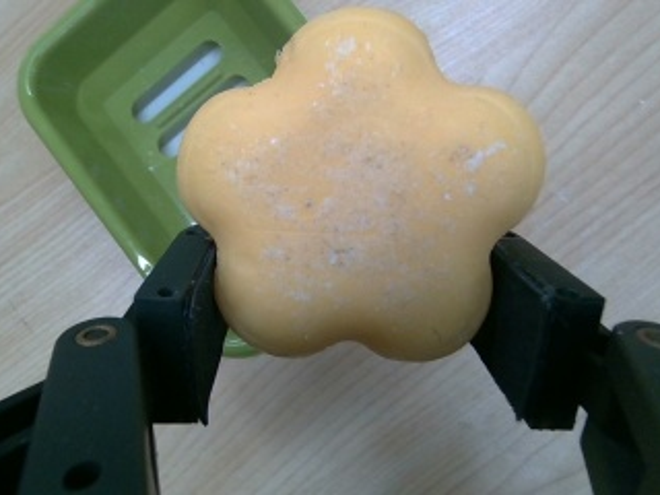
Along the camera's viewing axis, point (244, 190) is 7.5 centimeters out.
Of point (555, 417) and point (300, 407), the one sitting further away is point (300, 407).
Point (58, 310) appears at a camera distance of 18.4 centimeters.
